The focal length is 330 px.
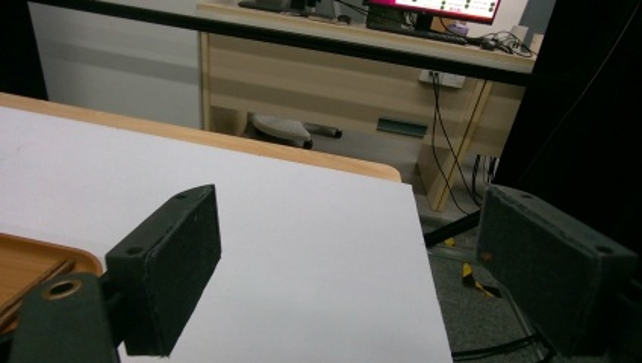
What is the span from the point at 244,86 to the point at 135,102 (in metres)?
0.518

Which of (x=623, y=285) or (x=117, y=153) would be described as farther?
(x=117, y=153)

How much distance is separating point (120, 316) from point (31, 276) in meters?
0.215

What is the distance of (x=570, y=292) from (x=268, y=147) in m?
0.464

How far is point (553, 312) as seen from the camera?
0.072 metres

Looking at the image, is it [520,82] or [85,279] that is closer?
[85,279]

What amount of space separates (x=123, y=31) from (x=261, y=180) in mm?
1372

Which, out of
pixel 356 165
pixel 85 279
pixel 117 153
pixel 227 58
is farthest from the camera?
pixel 227 58

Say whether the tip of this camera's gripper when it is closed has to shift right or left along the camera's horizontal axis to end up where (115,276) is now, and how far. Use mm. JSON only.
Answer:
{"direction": "left", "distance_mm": 48}

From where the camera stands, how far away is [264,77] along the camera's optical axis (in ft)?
4.506

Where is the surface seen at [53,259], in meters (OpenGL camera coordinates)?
(-0.185, -0.054, -0.226)

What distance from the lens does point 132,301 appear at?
0.210 feet

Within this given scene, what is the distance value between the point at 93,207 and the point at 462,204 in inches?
64.21

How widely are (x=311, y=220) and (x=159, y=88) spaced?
1387 mm

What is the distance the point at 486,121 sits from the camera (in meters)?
1.311

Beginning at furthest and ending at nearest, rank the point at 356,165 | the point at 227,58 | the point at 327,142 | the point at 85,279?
the point at 327,142 → the point at 227,58 → the point at 356,165 → the point at 85,279

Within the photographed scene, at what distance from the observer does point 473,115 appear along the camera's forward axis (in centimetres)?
130.9

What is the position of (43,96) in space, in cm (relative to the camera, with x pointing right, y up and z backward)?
(-109.8, 33.8, -129.2)

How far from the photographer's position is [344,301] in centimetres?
23.5

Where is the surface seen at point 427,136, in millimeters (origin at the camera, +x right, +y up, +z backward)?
(455, 188, -1388)

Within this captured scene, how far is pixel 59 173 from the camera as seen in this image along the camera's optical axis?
329 millimetres

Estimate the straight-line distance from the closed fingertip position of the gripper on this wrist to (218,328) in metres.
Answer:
0.143

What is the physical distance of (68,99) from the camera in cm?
151.5

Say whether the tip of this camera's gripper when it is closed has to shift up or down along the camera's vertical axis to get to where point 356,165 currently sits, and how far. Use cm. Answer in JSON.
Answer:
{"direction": "up", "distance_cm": 3.0}

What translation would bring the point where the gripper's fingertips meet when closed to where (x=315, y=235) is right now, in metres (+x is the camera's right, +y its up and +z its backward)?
(-0.013, -0.043, -0.187)

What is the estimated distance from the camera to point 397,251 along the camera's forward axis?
295 millimetres
